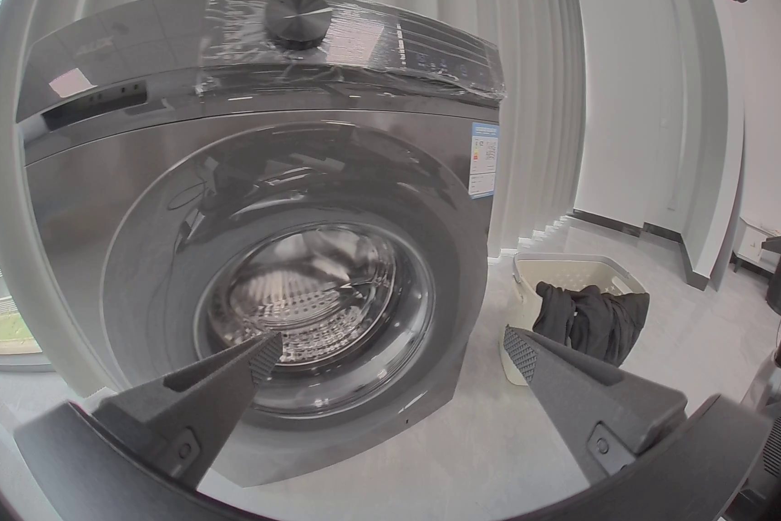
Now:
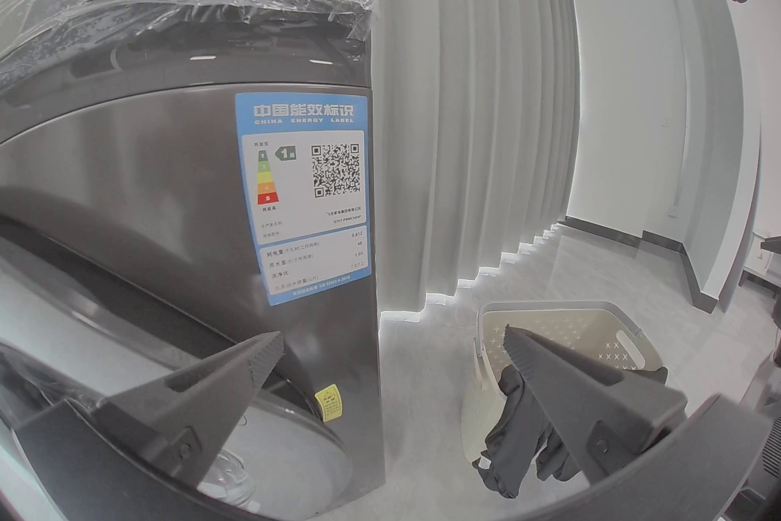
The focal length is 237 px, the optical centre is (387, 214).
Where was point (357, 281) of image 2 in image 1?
[490, 196]
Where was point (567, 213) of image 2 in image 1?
[575, 206]
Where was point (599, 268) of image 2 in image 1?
[603, 252]
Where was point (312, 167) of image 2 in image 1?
[486, 149]
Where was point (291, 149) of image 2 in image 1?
[482, 142]
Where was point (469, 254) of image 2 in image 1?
[495, 235]
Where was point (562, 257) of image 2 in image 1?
[571, 243]
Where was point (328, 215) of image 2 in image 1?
[487, 167]
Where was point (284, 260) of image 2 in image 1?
[475, 181]
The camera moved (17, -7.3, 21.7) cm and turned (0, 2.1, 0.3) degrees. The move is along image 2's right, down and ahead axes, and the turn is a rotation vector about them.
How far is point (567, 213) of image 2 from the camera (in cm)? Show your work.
Match in image 1: (575, 206)
Lens distortion: too large to triangulate
Depth by eye ≈ 186.4 cm
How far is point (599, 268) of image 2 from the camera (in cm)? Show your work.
Match in image 1: (603, 252)
Lens distortion: too large to triangulate
Depth by eye ≈ 116.4 cm
